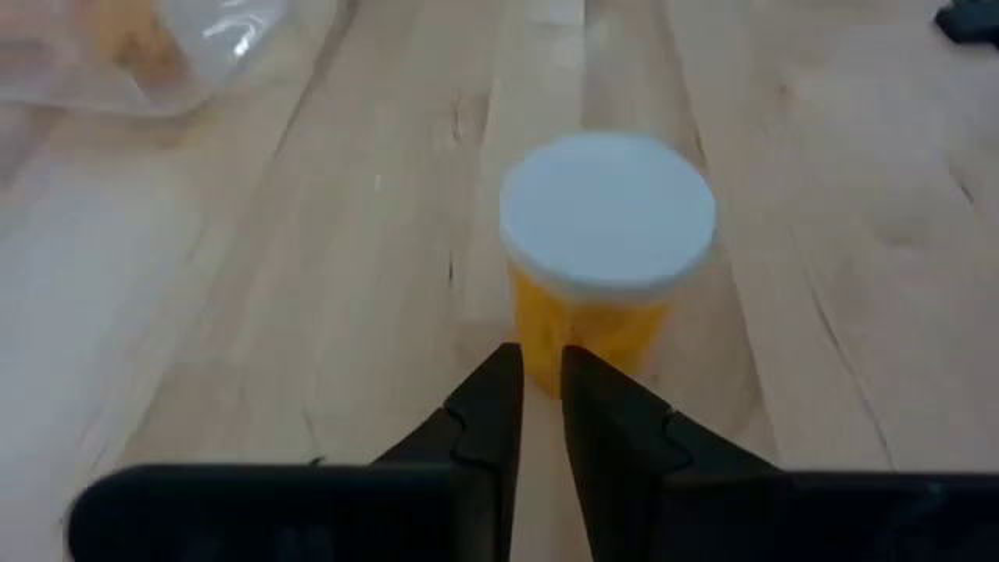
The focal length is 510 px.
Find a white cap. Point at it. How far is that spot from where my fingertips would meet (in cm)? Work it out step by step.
Where the fingertips would meet: pixel (550, 375), depth ≈ 11.0 cm
White cap: pixel (609, 202), depth ≈ 10.9 cm
Forward = object depth − fingertip depth = 10.9 − 11.0 = -0.1 cm
Right of the fingertips ≈ 1.3 cm
Down from the fingertips ≈ -3.7 cm
Distance = √(forward² + right² + down²) = √((-0.1)² + 1.3² + (-3.7)²) = 3.9 cm
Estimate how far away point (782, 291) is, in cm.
17.6
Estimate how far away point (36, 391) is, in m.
0.16
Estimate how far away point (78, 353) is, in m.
0.17
